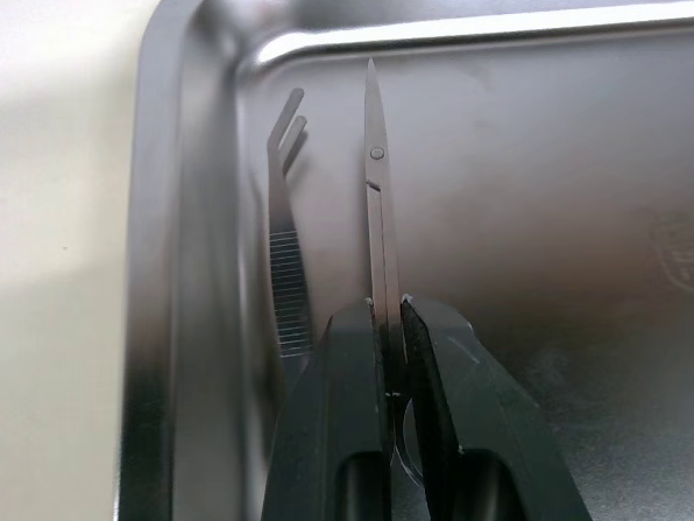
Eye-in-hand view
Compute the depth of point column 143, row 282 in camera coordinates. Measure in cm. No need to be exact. Estimated at 10 cm.
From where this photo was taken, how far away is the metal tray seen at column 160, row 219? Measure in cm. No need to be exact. Depth: 10 cm.
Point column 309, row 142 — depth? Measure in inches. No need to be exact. Roughly 6 in.
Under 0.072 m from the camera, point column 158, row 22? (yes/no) No.
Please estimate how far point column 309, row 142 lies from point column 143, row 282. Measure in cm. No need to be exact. Just about 7 cm.
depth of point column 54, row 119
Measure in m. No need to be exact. I'd estimate 0.16 m.
